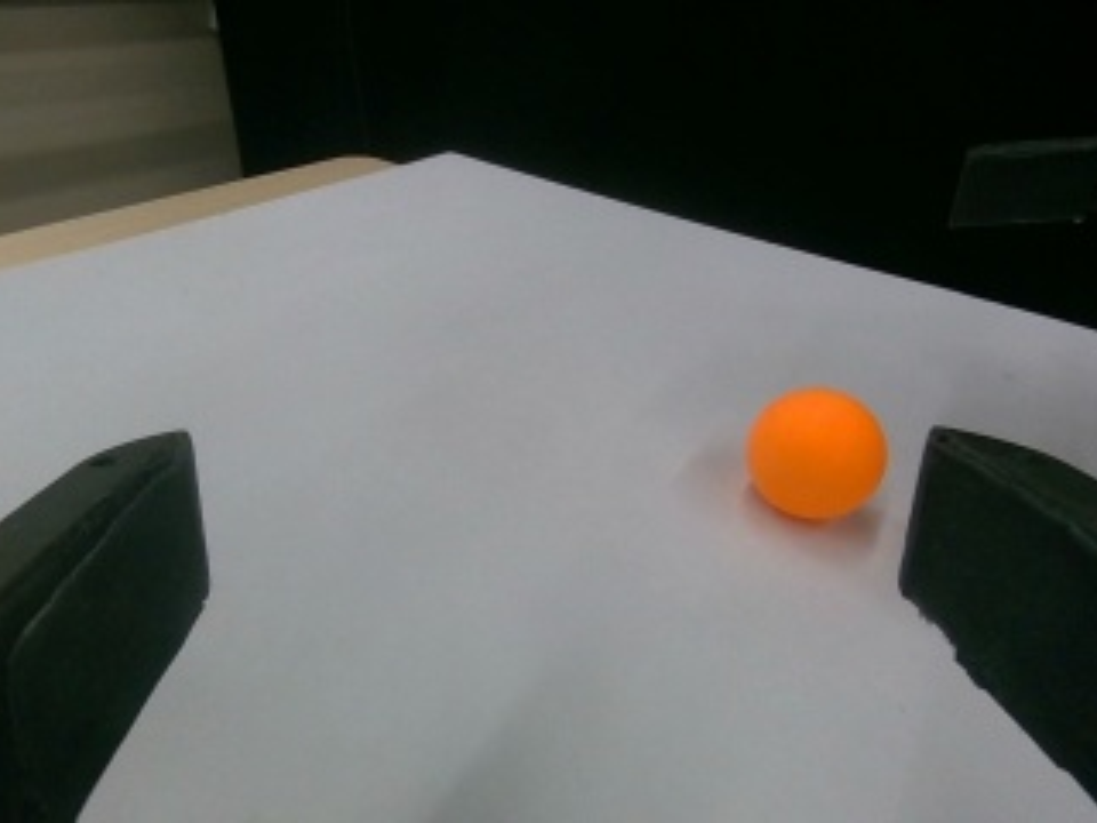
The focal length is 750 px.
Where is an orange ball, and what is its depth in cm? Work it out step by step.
Pixel: (817, 437)
Edges: (817, 389), (817, 519)
Span in the image = 519 − 389 = 130 px
True span ≈ 3.9 cm
Distance = focal length × true span / span in the image = 750 × 3.9 / 130 = 22.5 cm
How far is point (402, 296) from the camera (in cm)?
35.1
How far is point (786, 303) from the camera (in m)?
0.369
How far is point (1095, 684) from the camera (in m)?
0.062
